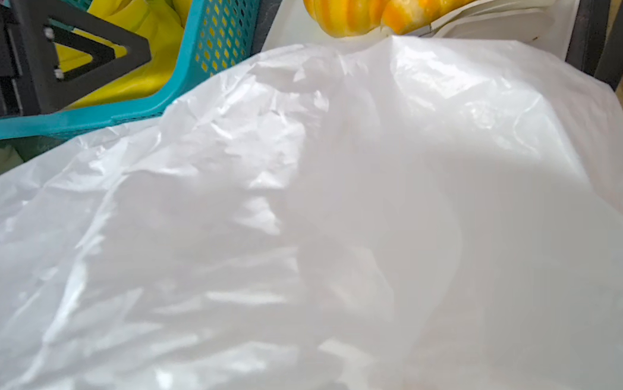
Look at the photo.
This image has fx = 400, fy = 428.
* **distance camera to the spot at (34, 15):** 243 millimetres
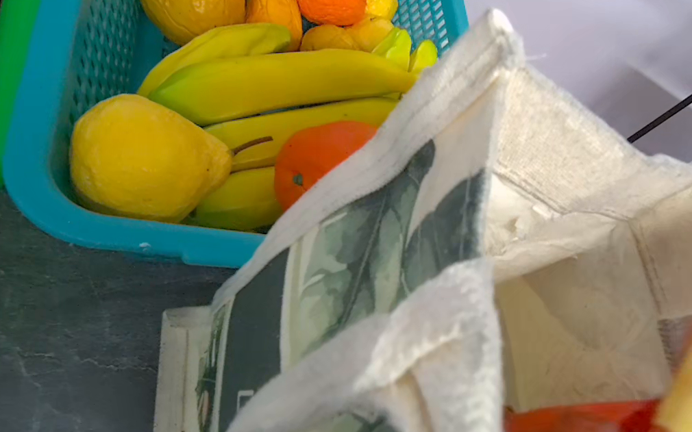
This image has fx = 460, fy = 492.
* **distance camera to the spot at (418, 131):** 108 millimetres
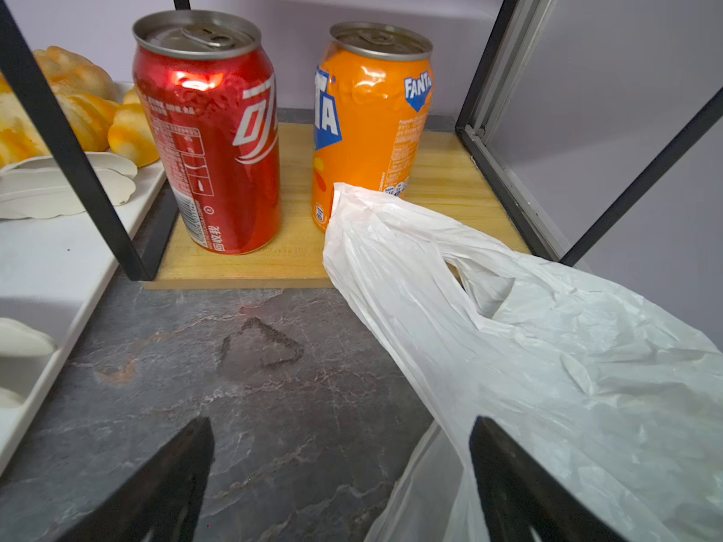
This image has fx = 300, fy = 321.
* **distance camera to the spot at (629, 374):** 182 millimetres
